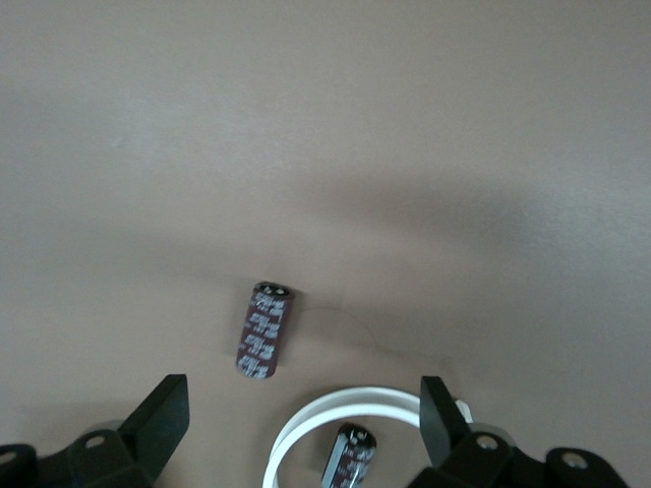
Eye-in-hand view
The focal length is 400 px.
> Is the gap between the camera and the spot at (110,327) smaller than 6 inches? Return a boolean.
False
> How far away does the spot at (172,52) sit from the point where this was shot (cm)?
Close to 25.9 centimetres.
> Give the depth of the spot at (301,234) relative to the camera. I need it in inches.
Approximately 11.0 inches.
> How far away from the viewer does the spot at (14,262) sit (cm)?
It's roughly 29.0 centimetres from the lens.
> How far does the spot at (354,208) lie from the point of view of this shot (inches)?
Close to 10.8 inches.
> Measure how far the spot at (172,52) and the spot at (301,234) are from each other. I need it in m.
About 0.148 metres apart.
